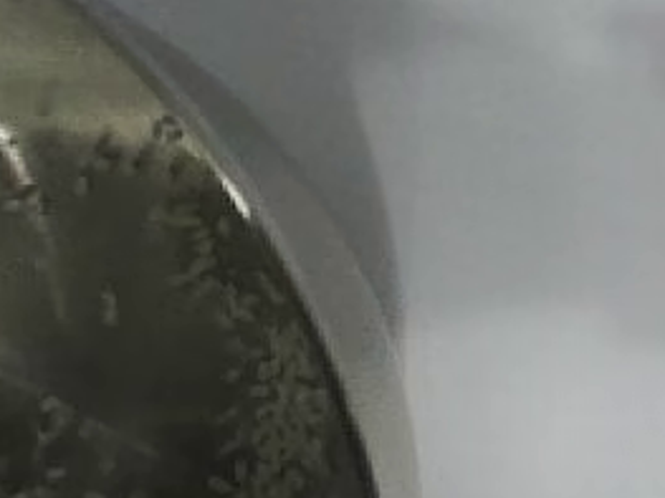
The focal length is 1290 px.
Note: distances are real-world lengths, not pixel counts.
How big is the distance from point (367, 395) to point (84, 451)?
0.11 meters

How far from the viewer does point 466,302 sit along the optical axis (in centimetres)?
23.9

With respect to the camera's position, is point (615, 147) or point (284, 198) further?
point (615, 147)

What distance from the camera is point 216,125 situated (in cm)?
15.8

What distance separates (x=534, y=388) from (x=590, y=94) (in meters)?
0.05

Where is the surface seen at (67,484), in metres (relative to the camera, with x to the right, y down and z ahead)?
(-0.051, 0.045, 0.256)

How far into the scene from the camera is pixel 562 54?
9.04 inches

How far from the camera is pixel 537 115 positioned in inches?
9.12

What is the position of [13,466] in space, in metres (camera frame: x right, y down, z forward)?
(-0.061, 0.042, 0.260)

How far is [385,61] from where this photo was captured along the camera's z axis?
24.0cm

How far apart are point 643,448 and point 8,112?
132 millimetres

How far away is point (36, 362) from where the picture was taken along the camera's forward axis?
10.10 inches

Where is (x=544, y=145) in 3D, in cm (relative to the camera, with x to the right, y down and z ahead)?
(3.8, -1.9, 23.2)

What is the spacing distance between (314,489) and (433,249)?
4.9 cm

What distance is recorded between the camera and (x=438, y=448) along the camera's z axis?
0.796 feet

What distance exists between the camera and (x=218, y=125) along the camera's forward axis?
0.526 ft

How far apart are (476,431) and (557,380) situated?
1.8 cm

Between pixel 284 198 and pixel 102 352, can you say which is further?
pixel 102 352

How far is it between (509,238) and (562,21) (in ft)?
0.13

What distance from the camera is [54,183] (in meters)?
0.25
